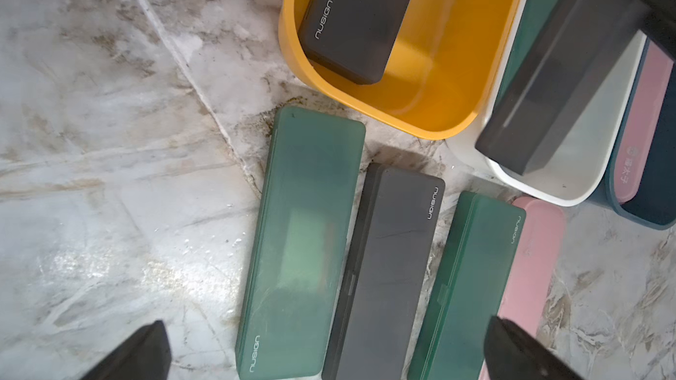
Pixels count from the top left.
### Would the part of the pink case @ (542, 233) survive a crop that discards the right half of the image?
no

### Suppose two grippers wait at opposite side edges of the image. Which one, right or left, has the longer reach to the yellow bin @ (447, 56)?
left

